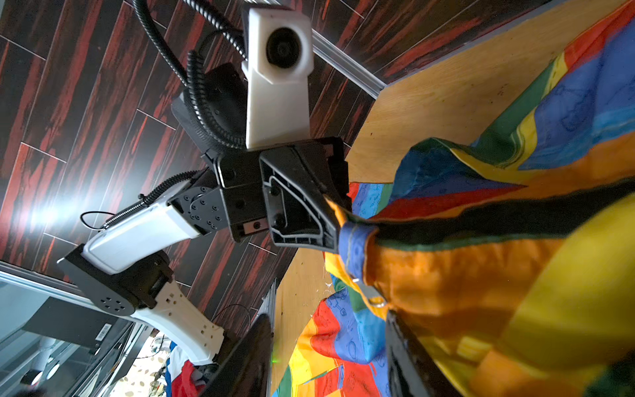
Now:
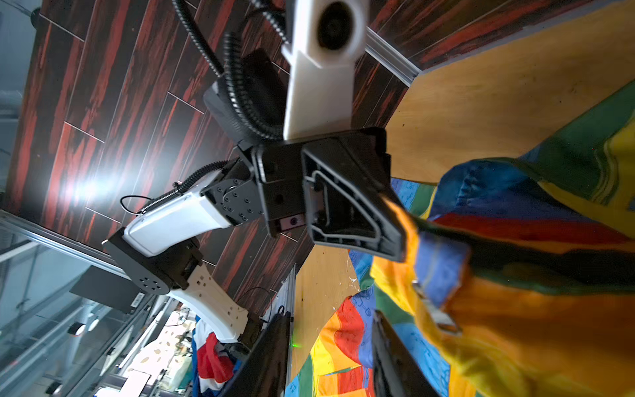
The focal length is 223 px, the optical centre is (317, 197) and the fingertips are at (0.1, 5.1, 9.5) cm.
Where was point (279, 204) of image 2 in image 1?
[241, 209]
